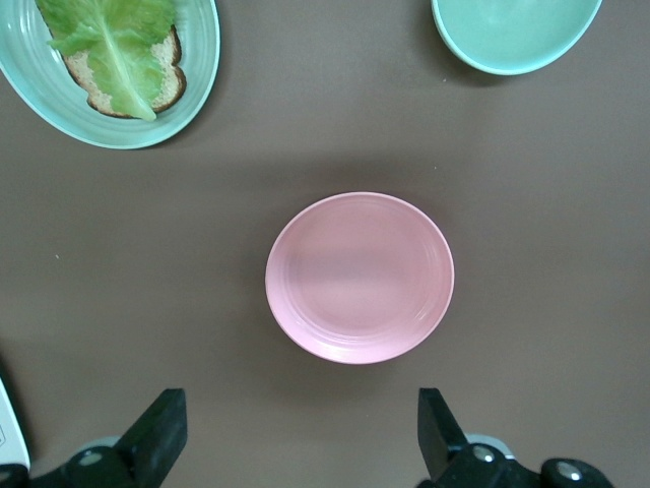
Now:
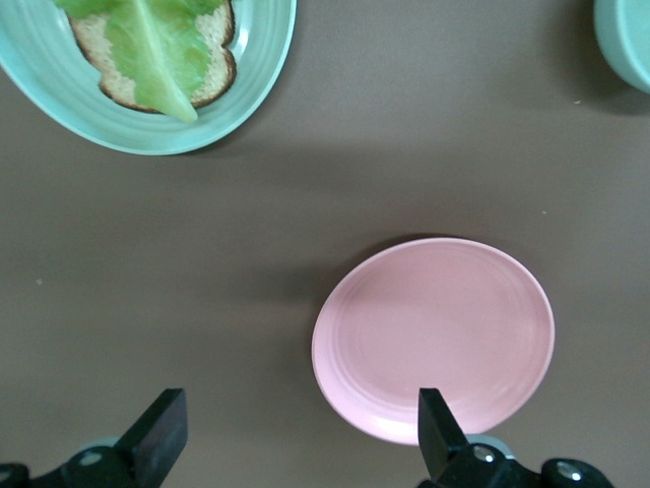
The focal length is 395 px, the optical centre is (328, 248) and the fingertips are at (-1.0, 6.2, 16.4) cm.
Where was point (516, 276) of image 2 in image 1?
[418, 220]
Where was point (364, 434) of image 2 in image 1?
[325, 360]
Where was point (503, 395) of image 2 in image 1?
[425, 319]
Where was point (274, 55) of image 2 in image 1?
[210, 67]
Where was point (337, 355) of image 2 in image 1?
[292, 298]
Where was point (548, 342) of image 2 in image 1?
[450, 271]
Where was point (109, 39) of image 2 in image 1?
[91, 67]
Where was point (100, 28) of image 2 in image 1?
[84, 61]
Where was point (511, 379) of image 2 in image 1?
[429, 305]
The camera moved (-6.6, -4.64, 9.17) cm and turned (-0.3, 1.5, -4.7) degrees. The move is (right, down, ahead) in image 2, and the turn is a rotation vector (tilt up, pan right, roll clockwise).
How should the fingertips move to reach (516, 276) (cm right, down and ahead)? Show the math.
In image 1: (418, 220)
Lens distortion: small
With the camera's turn undone = (418, 220) rotated by (0.3, -1.5, 4.7) degrees = (409, 225)
Parallax in x = 409 - 516 = -107 px
Pixels from centre = 409 - 328 = 81 px
Depth = (focal length * move right - pixels from centre * move ahead) / parallax = (395 * (-6.6) - 81 * 9.17) / (-107) = (-2607 - 742.77) / (-107) = -3349.77 / (-107) = 31.3 cm
Right of the camera = (x - centre x) * depth / focal length = (516 - 328) * 31.3 / 395 = 14.9 cm
Down from the camera = (y - centre y) * depth / focal length = (276 - 248) * 31.3 / 395 = 2.2 cm
Offset = (right, down, depth) - fingertips = (14.9, 2.2, 31.3) - (-1.0, 6.2, 16.4) = (15.9, -4.0, 14.9) cm
If I closed now, would that point be between the fingertips? no
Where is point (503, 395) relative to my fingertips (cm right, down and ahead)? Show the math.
In image 1: (425, 319)
Lens distortion: small
With the camera's turn undone = (425, 319) rotated by (0.3, -1.5, 4.7) degrees = (408, 324)
Parallax in x = 408 - 503 = -95 px
Pixels from centre = 408 - 328 = 80 px
Depth = (focal length * move right - pixels from centre * move ahead) / parallax = (395 * (-6.6) - 80 * 9.17) / (-95) = (-2607 - 733.6) / (-95) = -3340.6 / (-95) = 35.2 cm
Right of the camera ~ 15.8 cm
Down from the camera ~ 13.3 cm
Offset = (right, down, depth) - fingertips = (15.8, 13.3, 35.2) - (-1.0, 6.2, 16.4) = (16.8, 7.1, 18.8) cm
If I closed now, would that point be between the fingertips? no
